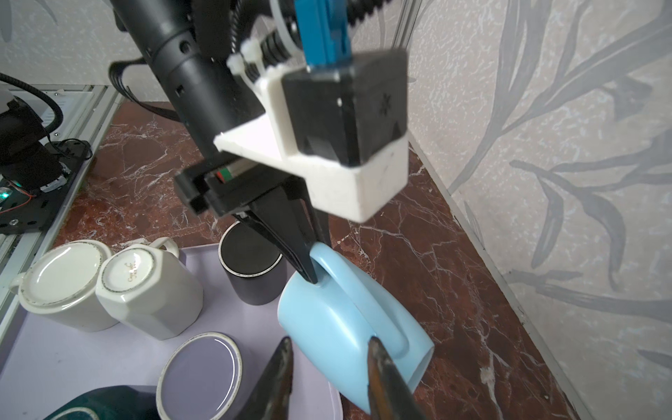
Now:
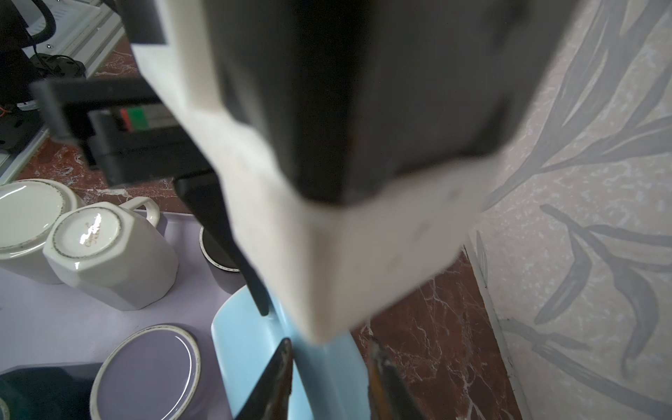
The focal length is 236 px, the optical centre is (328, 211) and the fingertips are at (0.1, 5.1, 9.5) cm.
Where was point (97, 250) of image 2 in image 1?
[138, 282]
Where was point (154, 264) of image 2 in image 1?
[184, 291]
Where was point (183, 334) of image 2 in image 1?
[221, 337]
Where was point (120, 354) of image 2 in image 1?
[174, 362]
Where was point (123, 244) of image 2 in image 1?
[158, 273]
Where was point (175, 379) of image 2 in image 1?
[222, 374]
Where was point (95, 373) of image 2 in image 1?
[156, 384]
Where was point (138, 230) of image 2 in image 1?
[167, 261]
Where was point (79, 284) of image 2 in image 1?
[127, 315]
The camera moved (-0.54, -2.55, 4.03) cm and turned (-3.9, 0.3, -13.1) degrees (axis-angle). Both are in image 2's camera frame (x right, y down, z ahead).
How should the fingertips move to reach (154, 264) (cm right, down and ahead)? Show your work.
Same point in image 1: (184, 291)
Lens distortion: small, but non-square pixels can throw off triangulation
Depth ≈ 24.8 cm
Right of the camera ≈ -18.3 cm
Down from the camera ≈ 5.2 cm
Offset = (right, down, depth) − fingertips = (-18.3, 5.2, 24.8) − (0.1, 5.1, 9.5) = (-18.4, 0.1, 15.3) cm
Between the fingers? no
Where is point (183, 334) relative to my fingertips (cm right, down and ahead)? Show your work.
Same point in image 1: (221, 337)
Lens distortion: small
Without the rotation = (221, 337) rotated by (3.9, -0.3, 13.1) degrees = (199, 291)
Shift in y = 291 − 334 = -43 px
Pixels from centre = 291 − 211 = 80 px
Depth = (focal length × move down − pixels from centre × move ahead) / shift = (236 × (-2.55) − 80 × 4.03) / (-43) = (-601.8 − 322.4) / (-43) = -924.2 / (-43) = 21.5 cm
Right of the camera ≈ -13.2 cm
Down from the camera ≈ 10.4 cm
Offset = (right, down, depth) − fingertips = (-13.2, 10.4, 21.5) − (0.1, 5.1, 9.5) = (-13.3, 5.3, 12.0) cm
Between the fingers? no
